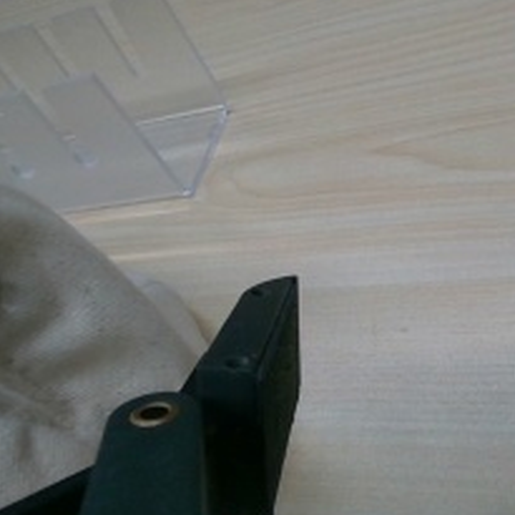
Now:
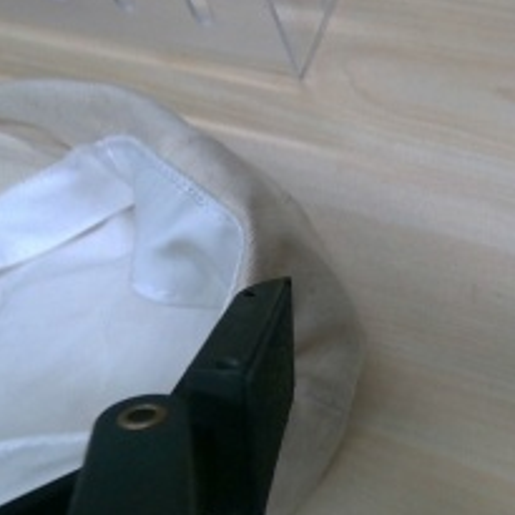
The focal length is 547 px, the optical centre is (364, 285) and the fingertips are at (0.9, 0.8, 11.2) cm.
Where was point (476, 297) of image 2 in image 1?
[376, 339]
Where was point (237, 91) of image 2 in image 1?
[133, 225]
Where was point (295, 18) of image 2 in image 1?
[181, 155]
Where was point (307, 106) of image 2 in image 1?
[199, 217]
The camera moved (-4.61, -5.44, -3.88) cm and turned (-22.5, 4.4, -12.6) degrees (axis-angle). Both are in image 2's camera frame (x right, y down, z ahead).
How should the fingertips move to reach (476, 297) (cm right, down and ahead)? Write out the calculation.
In image 1: (376, 339)
Lens distortion: small
With the camera's turn undone = (376, 339) rotated by (22.5, -4.4, 12.6) degrees = (345, 117)
Disparity in y = 117 − 297 = -180 px
Pixels from centre = 117 − 285 = -168 px
Depth = (focal length × move down − pixels from centre × move ahead) / disparity = (547 × (-5.44) − (-168) × (-3.88)) / (-180) = (-2975.68 − 651.84) / (-180) = -3627.52 / (-180) = 20.2 cm
Right of the camera = (x − centre x) × depth / focal length = (476 − 364) × 20.2 / 547 = 4.1 cm
Down from the camera = (y − centre y) × depth / focal length = (297 − 285) × 20.2 / 547 = 0.4 cm
Offset = (right, down, depth) − fingertips = (4.1, 0.4, 20.2) − (0.9, 0.8, 11.2) = (3.2, -0.4, 9.0) cm
Between the fingers? no
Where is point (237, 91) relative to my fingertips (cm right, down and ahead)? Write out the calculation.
In image 1: (133, 225)
Lens distortion: small
With the camera's turn undone = (133, 225) rotated by (22.5, -4.4, 12.6) degrees = (89, -90)
Disparity in y = -90 − 91 = -181 px
Pixels from centre = -90 − 285 = -375 px
Depth = (focal length × move down − pixels from centre × move ahead) / disparity = (547 × (-5.44) − (-375) × (-3.88)) / (-181) = (-2975.68 − 1455) / (-181) = -4430.68 / (-181) = 24.5 cm
Right of the camera = (x − centre x) × depth / focal length = (237 − 364) × 24.5 / 547 = -5.7 cm
Down from the camera = (y − centre y) × depth / focal length = (91 − 285) × 24.5 / 547 = -8.7 cm
Offset = (right, down, depth) − fingertips = (-5.7, -8.7, 24.5) − (0.9, 0.8, 11.2) = (-6.6, -9.5, 13.3) cm
Between the fingers? no
